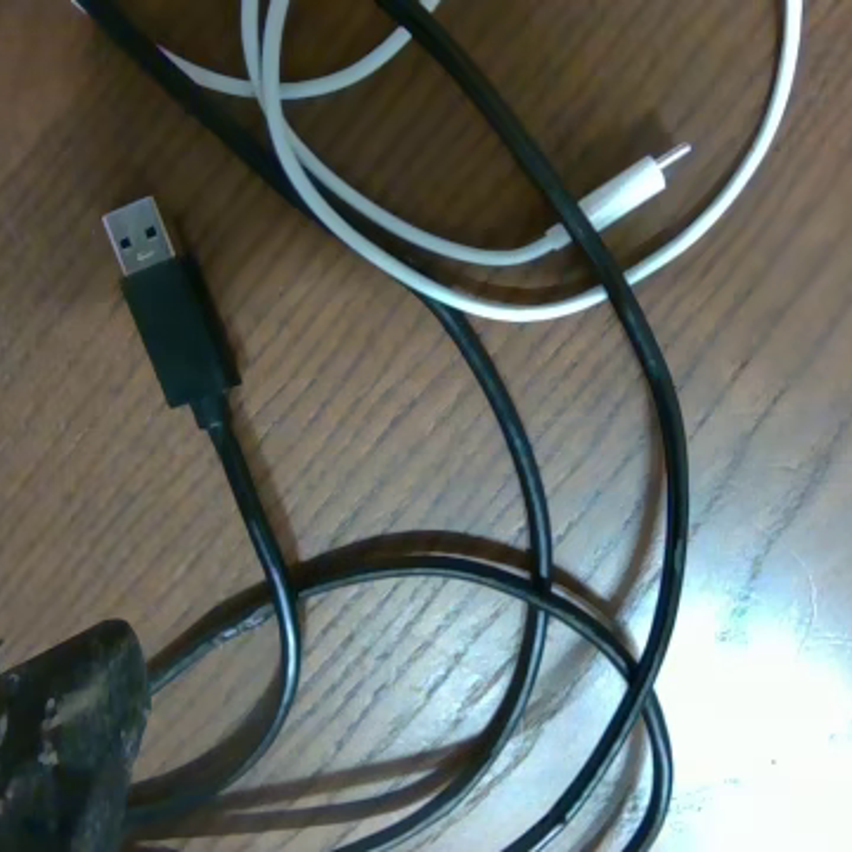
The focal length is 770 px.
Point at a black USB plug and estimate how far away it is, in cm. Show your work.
Location: (157, 282)
Edges: (129, 206), (219, 423)
Apparent size = √((219 - 129)² + (423 - 206)²) = 235 px
Physical size ≈ 4.5 cm
Distance = focal length · physical size / apparent size = 770 · 4.5 / 235 = 14.7 cm
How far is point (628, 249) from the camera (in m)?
0.156
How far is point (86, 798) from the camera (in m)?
0.083
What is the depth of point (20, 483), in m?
0.160
